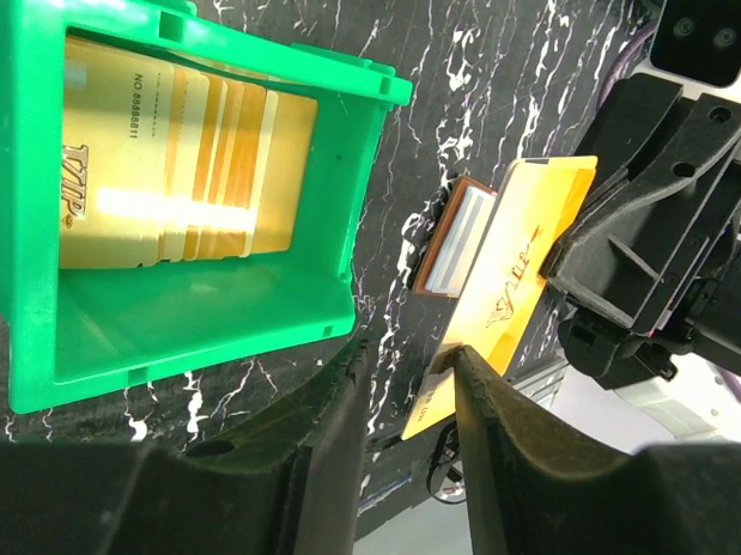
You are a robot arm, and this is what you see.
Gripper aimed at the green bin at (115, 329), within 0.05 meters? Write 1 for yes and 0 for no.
0
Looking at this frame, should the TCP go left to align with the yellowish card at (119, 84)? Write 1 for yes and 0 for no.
1
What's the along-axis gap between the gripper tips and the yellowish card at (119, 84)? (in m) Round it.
approx. 0.10 meters
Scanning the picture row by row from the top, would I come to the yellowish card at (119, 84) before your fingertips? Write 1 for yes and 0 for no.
1
